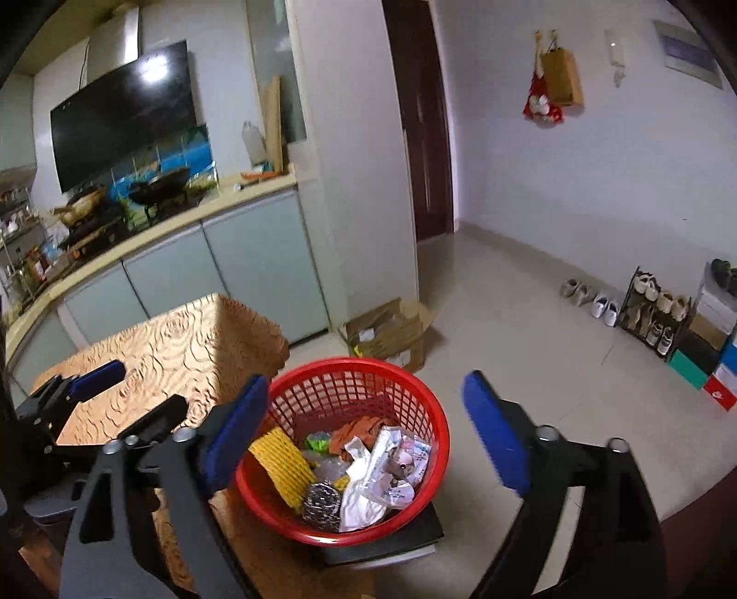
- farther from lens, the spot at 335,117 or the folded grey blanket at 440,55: folded grey blanket not found
- white plastic bag position in the image: 392,476
